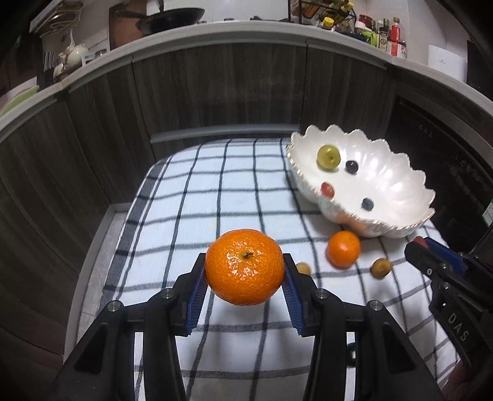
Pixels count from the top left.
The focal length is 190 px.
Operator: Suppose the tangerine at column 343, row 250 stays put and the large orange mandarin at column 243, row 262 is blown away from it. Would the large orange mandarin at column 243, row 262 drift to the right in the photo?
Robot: No
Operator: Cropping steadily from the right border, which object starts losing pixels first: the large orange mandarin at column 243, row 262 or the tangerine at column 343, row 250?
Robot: The tangerine
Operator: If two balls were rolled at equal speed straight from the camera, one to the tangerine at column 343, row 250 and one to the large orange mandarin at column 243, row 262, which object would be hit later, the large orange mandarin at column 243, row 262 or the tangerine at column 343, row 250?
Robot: The tangerine
